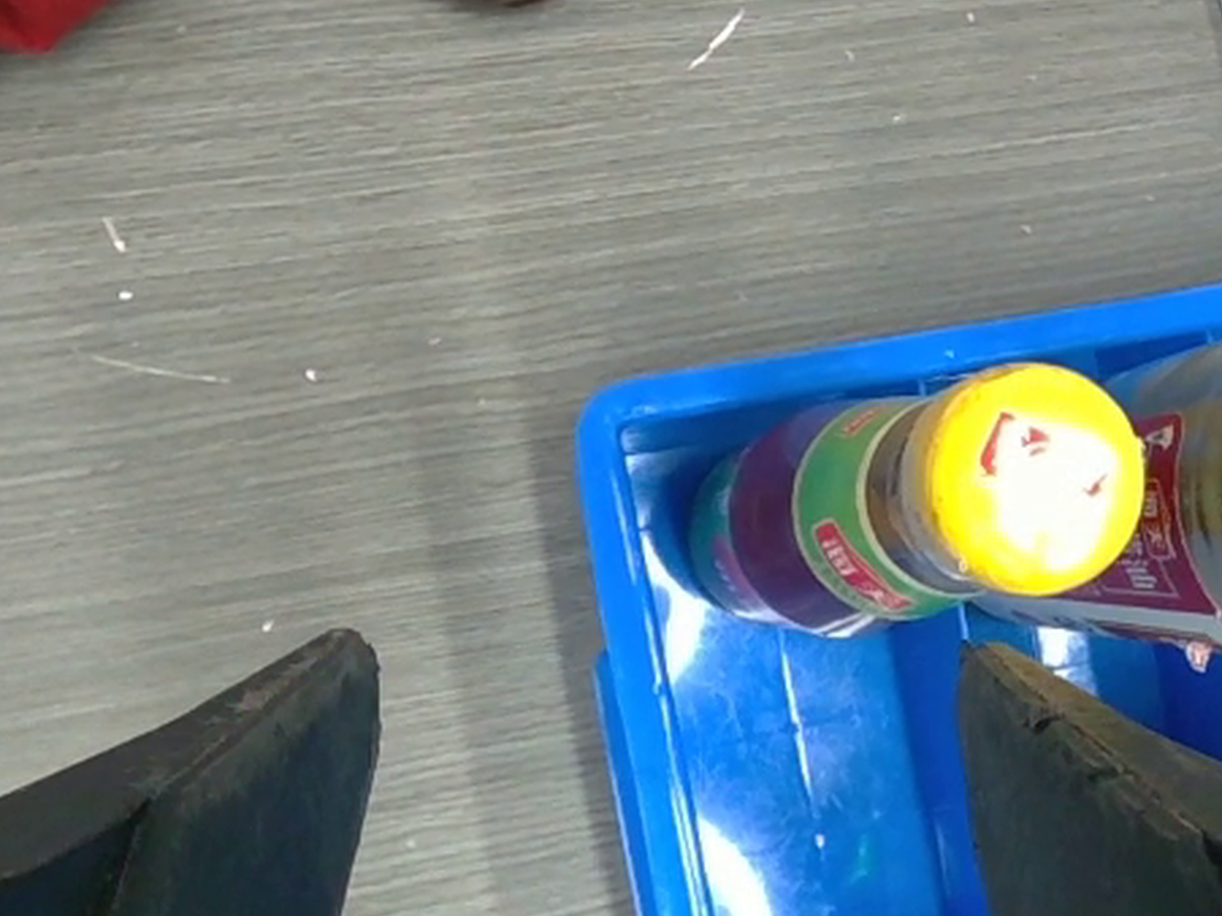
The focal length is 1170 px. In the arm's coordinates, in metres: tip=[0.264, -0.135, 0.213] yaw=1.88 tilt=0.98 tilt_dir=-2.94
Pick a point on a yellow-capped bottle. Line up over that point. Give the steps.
Yellow-capped bottle: at (1012, 481)
Where the gripper would land: (562, 641)
Gap right in the picture ≈ 0.049 m
Gap up in the picture ≈ 0.024 m
Picture right, in the arm's axes = (cos(yaw), sin(yaw)) = (cos(1.88), sin(1.88)) = (-0.304, 0.953)
Picture up, in the arm's axes = (-sin(yaw), cos(yaw)) = (-0.953, -0.304)
Move = gap right × picture right + gap up × picture up = 0.049 × (-0.304, 0.953) + 0.024 × (-0.953, -0.304) = (-0.038, 0.039) m
Target = tip + move = (0.264, -0.135) + (-0.038, 0.039) = (0.226, -0.096) m
Length of the move = √((-0.038)² + 0.039²) = 0.054 m
Already lined up (within 0.02 m)? 0.054 ≥ 0.02, so no
